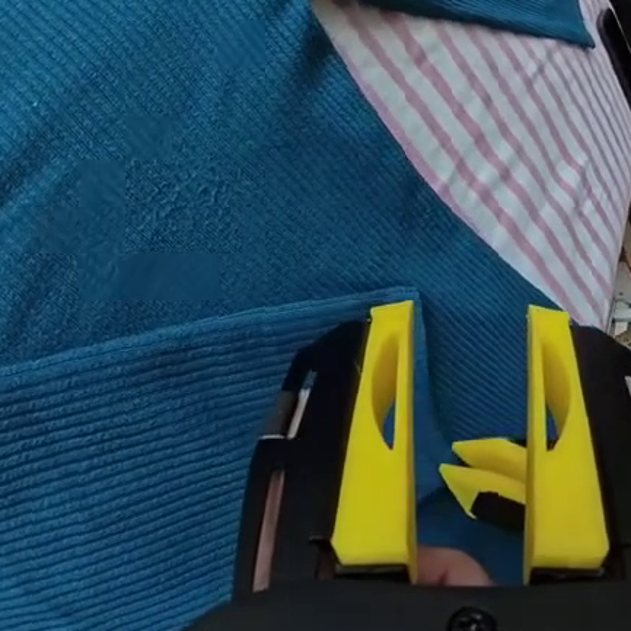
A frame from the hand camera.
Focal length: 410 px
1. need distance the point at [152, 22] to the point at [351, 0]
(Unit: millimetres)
roughly 104 millimetres
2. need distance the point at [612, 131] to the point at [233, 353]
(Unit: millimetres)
roughly 449 millimetres
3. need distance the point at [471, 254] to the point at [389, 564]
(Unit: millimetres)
roughly 184 millimetres
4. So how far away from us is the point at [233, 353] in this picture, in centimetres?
It's 15 centimetres away.
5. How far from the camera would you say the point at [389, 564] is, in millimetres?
62 millimetres or so.
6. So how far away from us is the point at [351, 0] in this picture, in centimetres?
Depth: 18 centimetres.
